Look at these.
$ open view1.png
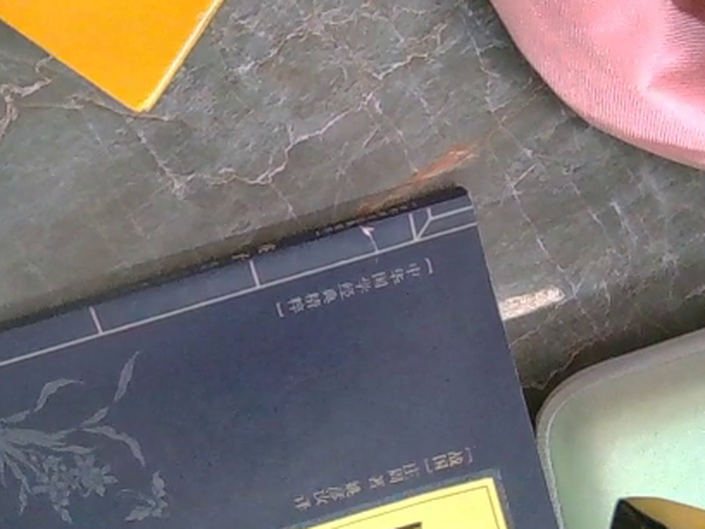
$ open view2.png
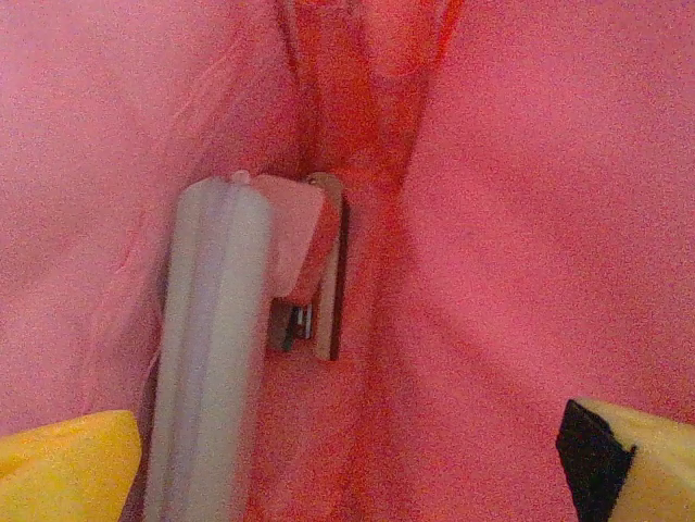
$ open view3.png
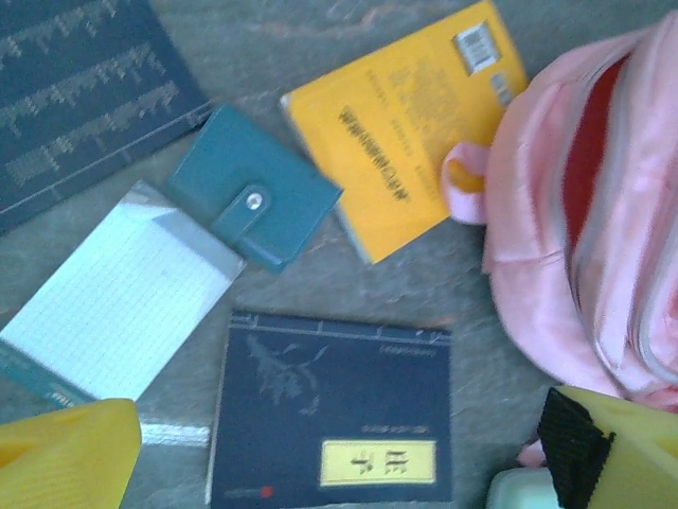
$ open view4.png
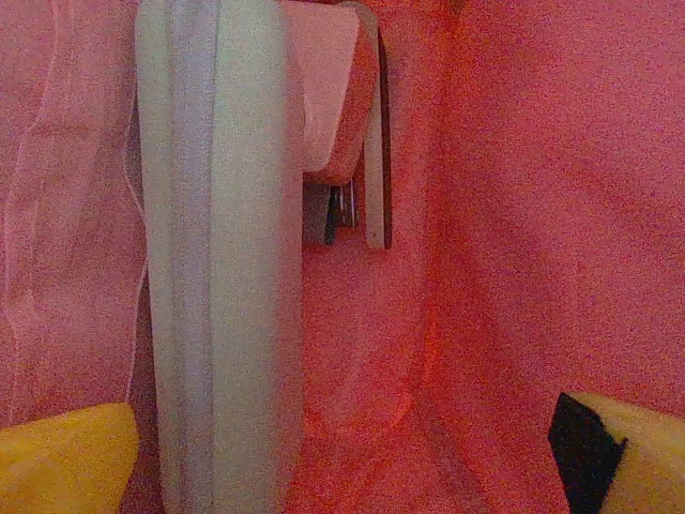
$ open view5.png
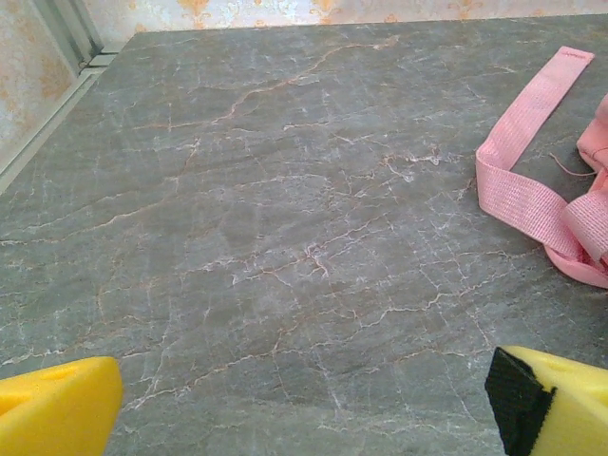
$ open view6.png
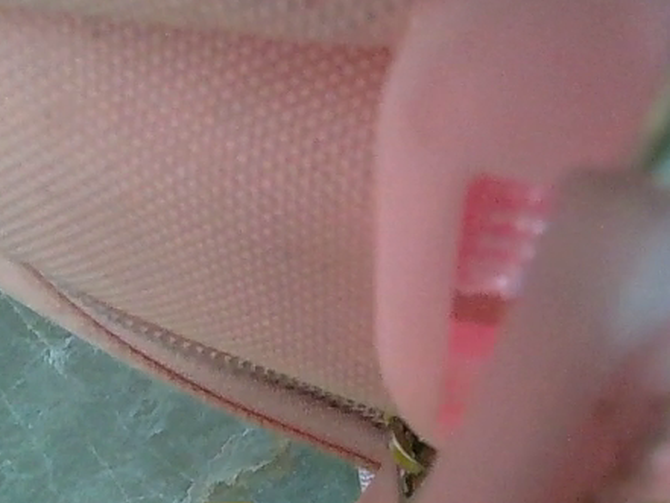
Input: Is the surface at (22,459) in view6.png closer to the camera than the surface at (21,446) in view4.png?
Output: no
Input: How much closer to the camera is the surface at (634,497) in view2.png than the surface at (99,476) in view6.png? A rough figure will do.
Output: 2 inches
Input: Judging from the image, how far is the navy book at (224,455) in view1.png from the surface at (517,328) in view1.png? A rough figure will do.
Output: ~4 inches
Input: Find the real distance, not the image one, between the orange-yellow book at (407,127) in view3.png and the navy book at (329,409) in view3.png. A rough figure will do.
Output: ~9 inches
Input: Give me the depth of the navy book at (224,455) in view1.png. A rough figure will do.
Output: ~8 inches
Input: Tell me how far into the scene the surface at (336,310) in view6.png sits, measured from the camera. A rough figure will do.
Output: ~3 inches
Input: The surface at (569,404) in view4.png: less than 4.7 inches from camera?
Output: yes
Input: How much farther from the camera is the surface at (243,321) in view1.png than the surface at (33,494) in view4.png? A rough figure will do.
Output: 5 inches
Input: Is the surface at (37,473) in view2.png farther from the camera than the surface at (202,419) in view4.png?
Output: no
